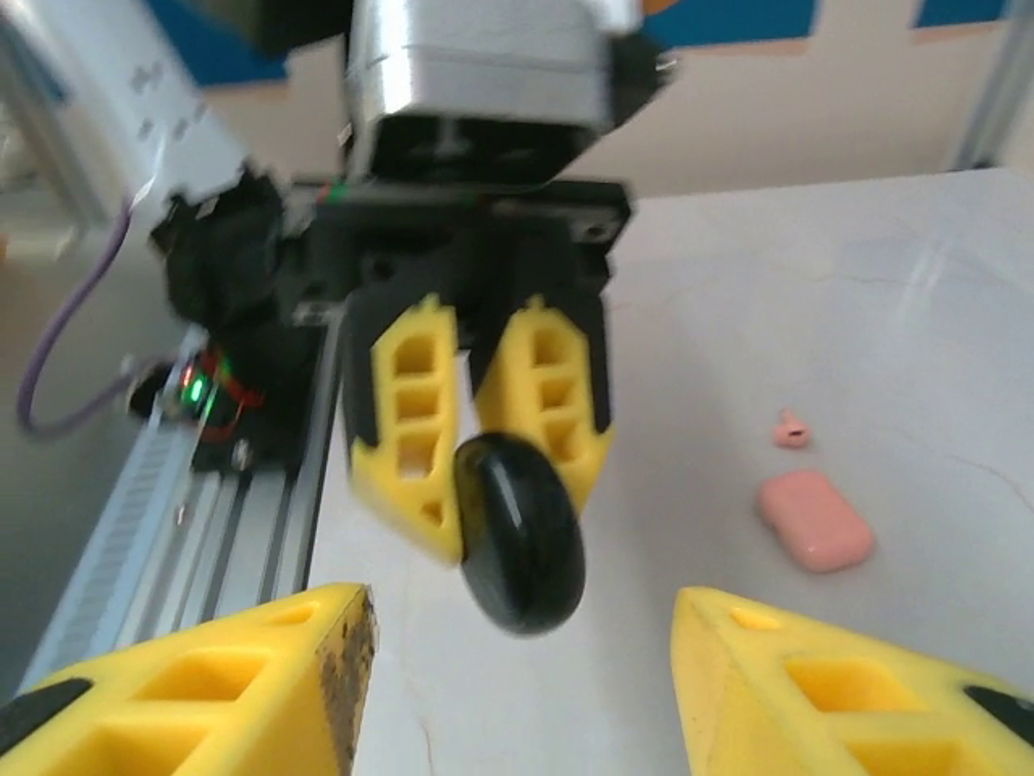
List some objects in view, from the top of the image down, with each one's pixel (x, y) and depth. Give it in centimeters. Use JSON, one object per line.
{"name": "pink earbud", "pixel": [792, 434], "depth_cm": 40.0}
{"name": "pink earbud case", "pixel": [818, 527], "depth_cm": 33.4}

